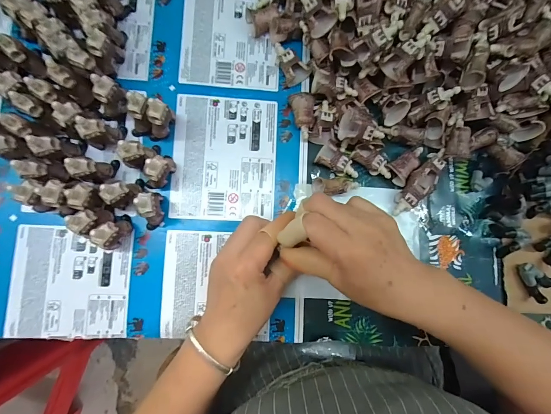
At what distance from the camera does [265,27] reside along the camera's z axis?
12.68 inches

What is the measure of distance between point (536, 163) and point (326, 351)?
32.1cm

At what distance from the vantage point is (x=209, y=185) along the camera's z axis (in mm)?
312

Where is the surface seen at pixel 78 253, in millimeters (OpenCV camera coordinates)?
(-197, 46, 290)

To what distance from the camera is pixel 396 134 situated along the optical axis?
31.9 centimetres

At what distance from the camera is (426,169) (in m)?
0.318

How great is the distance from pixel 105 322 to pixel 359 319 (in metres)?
0.258

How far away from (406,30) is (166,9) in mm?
260

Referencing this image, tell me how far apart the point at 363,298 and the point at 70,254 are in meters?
0.281

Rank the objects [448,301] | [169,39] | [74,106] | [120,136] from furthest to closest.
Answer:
[169,39], [120,136], [74,106], [448,301]

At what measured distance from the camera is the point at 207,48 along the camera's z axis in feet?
1.069

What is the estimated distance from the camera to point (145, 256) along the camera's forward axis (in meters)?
0.297

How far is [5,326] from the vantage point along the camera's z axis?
0.275m

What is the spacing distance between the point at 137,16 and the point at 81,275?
28.4 centimetres

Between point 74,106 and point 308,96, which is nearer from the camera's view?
point 74,106

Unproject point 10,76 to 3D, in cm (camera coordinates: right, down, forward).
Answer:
(-23.7, -11.6, 25.9)

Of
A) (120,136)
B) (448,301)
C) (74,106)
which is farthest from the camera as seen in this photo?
(120,136)

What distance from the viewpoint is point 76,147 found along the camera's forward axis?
0.286 m

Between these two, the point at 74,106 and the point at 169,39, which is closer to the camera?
the point at 74,106

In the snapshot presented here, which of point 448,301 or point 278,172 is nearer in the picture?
point 448,301

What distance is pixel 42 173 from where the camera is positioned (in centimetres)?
25.7

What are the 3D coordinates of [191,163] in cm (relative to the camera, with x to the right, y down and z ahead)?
(-9.1, -4.7, 31.2)

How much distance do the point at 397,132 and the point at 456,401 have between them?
0.815 feet
